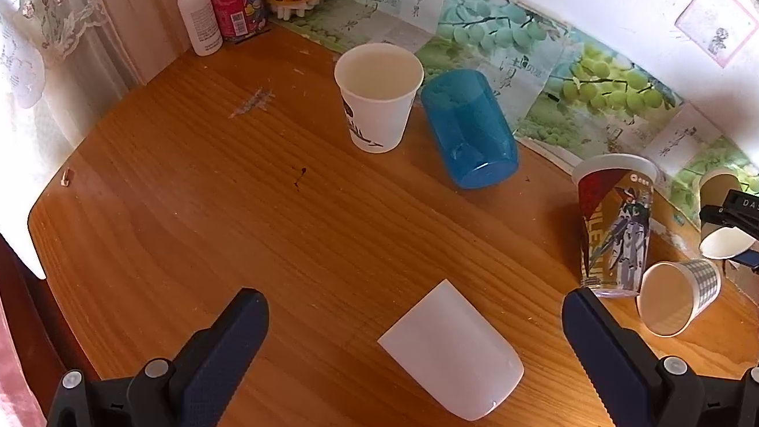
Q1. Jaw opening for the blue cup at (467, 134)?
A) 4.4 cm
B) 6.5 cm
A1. B) 6.5 cm

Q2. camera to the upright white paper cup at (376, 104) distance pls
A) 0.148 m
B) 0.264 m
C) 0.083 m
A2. B) 0.264 m

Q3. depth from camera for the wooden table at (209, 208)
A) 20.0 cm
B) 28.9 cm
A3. B) 28.9 cm

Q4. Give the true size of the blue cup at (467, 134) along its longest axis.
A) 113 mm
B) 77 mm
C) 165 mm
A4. A) 113 mm

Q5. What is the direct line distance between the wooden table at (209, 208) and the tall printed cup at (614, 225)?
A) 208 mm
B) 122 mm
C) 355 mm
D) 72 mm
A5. C) 355 mm

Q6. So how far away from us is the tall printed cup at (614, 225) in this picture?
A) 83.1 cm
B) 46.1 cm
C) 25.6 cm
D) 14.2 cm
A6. C) 25.6 cm

